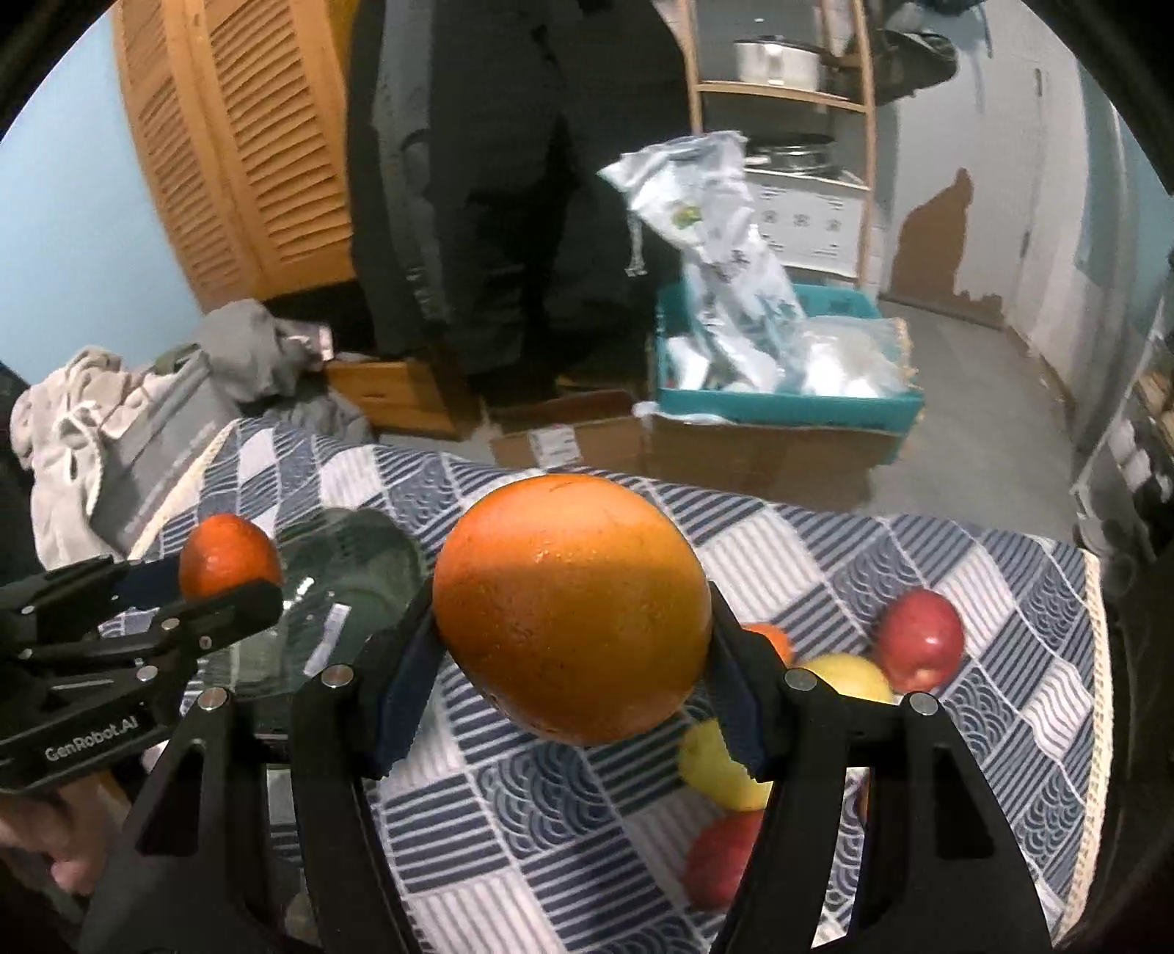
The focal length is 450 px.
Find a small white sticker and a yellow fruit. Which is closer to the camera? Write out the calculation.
Small white sticker: at (552, 445), depth: about 78.8 cm
Yellow fruit: at (858, 677), depth: about 20.9 cm
Compare the depths: 20.9 < 78.8
Answer: yellow fruit
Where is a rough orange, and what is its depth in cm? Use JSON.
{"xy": [569, 594], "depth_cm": 8.0}
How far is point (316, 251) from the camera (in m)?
0.705
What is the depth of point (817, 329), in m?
0.484
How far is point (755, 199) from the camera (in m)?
0.567
